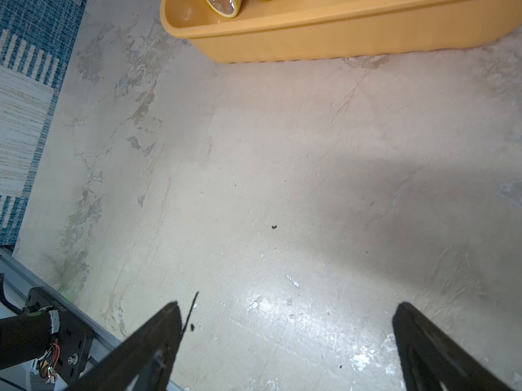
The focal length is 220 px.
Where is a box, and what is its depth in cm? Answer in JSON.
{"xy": [317, 37], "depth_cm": 20.0}
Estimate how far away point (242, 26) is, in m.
0.192
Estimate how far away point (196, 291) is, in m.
0.258
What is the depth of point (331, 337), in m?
0.192
